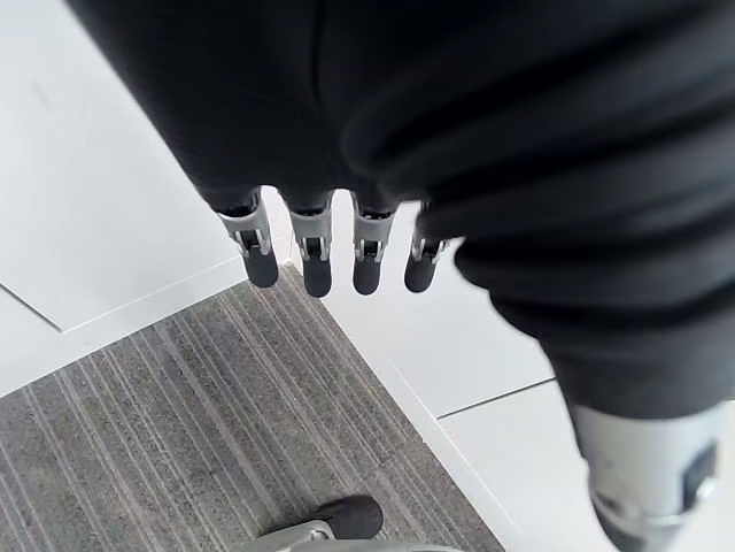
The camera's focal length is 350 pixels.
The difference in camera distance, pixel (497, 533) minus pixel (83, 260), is 6 inches.
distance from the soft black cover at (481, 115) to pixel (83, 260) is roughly 20 inches
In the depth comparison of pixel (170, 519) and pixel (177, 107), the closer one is pixel (177, 107).
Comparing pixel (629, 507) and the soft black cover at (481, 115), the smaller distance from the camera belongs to the soft black cover at (481, 115).
